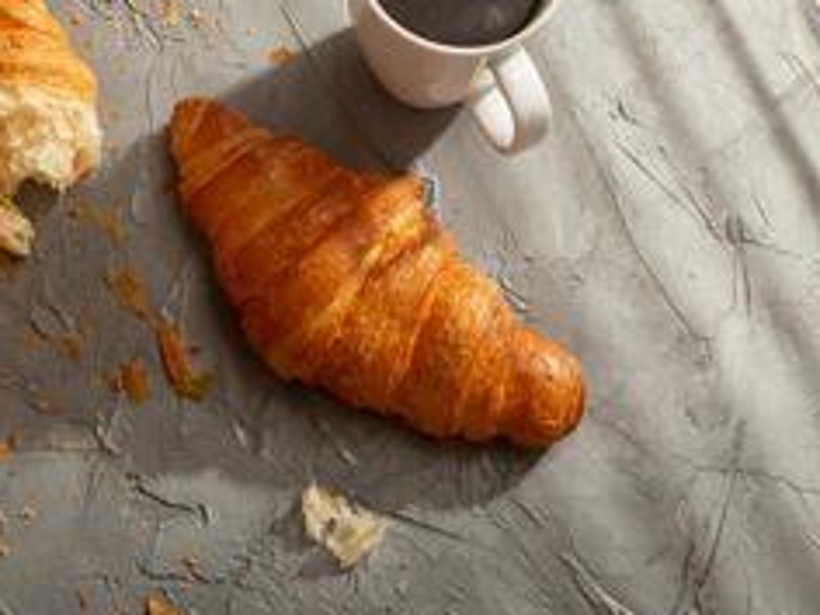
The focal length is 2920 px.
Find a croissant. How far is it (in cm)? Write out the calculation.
Position in the image: (363, 286)
Opposite edges: (171, 140), (561, 436)
Span in pixels = √((561 − 171)² + (436 − 140)²) = 490 px
Real span ≈ 16.0 cm
Distance = focal length × real span / span in pixels = 2920 × 16.0 / 490 = 95.3 cm
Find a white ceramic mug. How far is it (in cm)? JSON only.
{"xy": [460, 67], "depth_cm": 95.4}
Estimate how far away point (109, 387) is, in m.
0.971
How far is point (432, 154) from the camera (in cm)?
100.6
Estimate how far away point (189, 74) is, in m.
1.015
